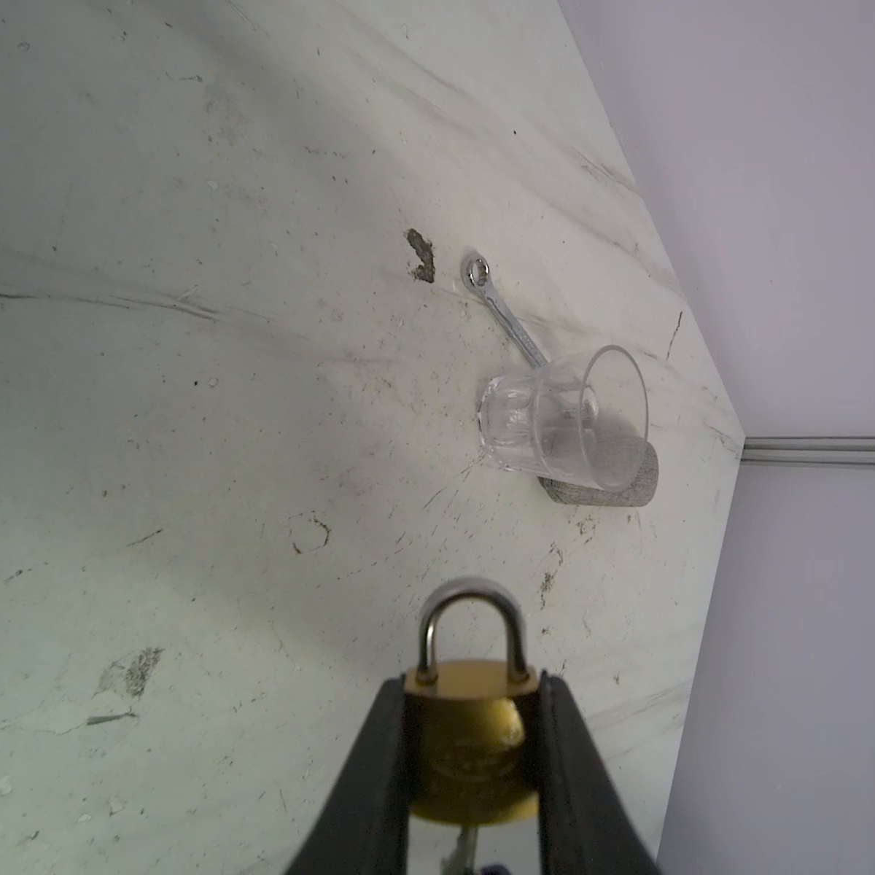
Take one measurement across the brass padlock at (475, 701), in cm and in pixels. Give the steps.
True size ≈ 2.2 cm
Edge pixels: (407, 701), (534, 701)
Apparent size = 534 − 407 = 127 px
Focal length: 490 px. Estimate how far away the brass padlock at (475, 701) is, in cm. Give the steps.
Depth = focal length × true size ÷ apparent size = 490 × 2.2 ÷ 127 = 8.5 cm
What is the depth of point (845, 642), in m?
0.602
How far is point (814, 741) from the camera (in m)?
0.572
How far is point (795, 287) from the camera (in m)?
0.551
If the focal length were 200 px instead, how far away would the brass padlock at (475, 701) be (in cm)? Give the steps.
Depth = focal length × true size ÷ apparent size = 200 × 2.2 ÷ 127 = 3.5 cm
